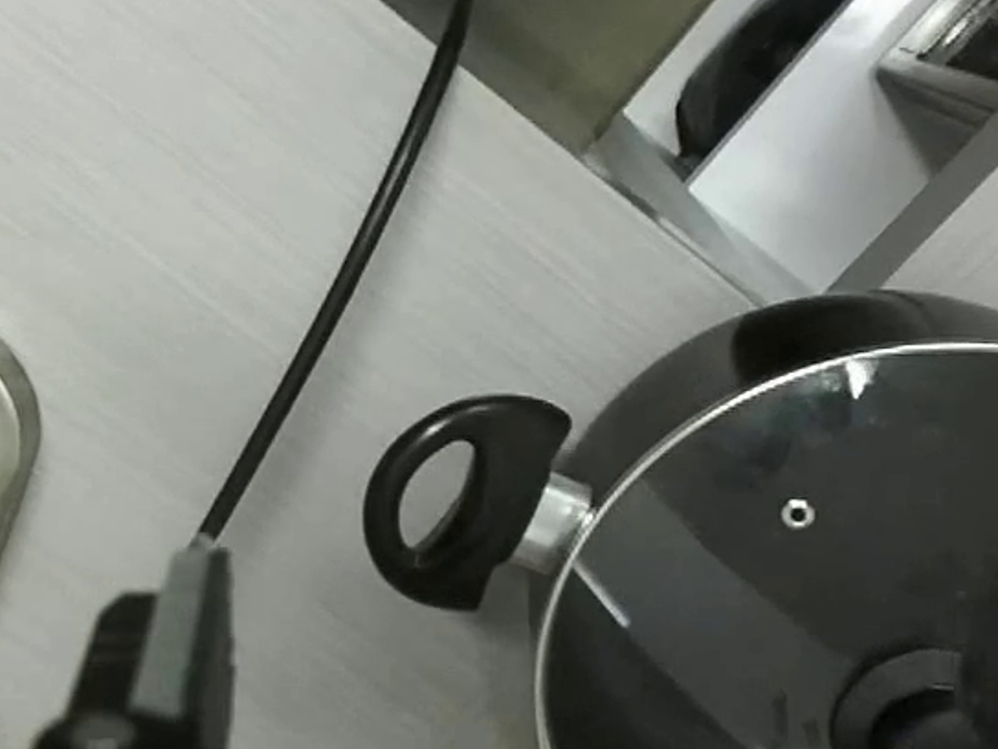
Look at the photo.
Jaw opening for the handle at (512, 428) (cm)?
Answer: Looks like 5.5 centimeters.
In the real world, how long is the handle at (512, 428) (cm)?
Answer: About 7.7 centimeters, I think.
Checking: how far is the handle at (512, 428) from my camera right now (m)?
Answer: 0.445 meters or so.
